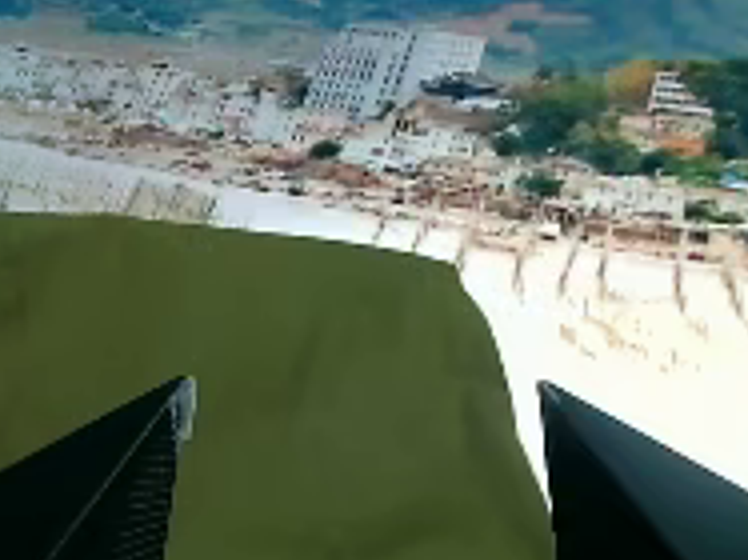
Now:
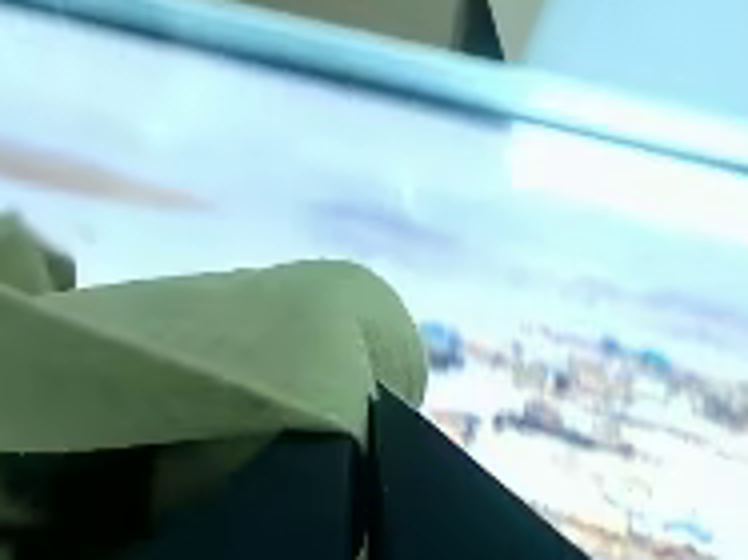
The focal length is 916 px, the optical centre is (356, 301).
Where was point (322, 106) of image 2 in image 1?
out of view
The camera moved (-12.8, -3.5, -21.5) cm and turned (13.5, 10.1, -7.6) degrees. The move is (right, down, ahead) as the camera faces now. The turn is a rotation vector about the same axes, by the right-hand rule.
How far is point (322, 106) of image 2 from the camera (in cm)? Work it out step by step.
In image 1: out of view, so can't triangulate
Estimated depth ≈ 108.3 cm
